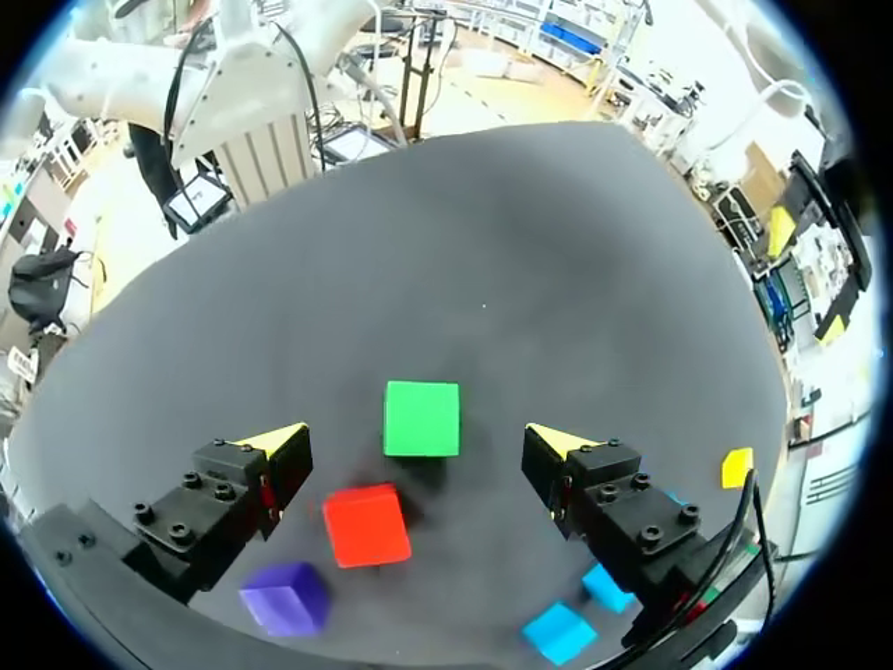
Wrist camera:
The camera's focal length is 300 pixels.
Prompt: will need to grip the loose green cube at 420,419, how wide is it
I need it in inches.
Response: 1.2 inches wide.

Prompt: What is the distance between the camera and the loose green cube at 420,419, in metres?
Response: Close to 0.112 metres.

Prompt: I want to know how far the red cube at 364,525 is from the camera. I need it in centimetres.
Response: It's about 9.3 centimetres away.

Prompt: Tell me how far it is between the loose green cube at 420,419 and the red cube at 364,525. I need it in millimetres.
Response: Approximately 50 millimetres.

